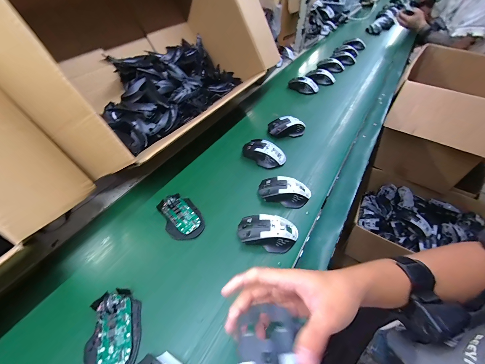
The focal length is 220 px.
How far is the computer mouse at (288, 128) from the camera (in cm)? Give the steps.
Opposite edges: (267, 127), (305, 125)
True size ≈ 11.6 cm
Size in the image = √((305 − 267)² + (127 − 125)²) = 38 px
Distance = focal length × true size / size in the image = 220 × 11.6 / 38 = 67.2 cm
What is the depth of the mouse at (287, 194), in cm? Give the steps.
Opposite edges: (260, 183), (310, 197)
True size ≈ 11.9 cm
Size in the image = √((310 − 260)² + (197 − 183)²) = 52 px
Distance = focal length × true size / size in the image = 220 × 11.9 / 52 = 50.3 cm
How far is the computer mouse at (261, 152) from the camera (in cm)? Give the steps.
Opposite edges: (247, 142), (282, 165)
True size ≈ 11.3 cm
Size in the image = √((282 − 247)² + (165 − 142)²) = 42 px
Distance = focal length × true size / size in the image = 220 × 11.3 / 42 = 59.2 cm
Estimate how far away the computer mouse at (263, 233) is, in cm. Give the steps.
Opposite edges: (240, 221), (295, 241)
True size ≈ 11.6 cm
Size in the image = √((295 − 240)² + (241 − 221)²) = 59 px
Distance = focal length × true size / size in the image = 220 × 11.6 / 59 = 43.3 cm
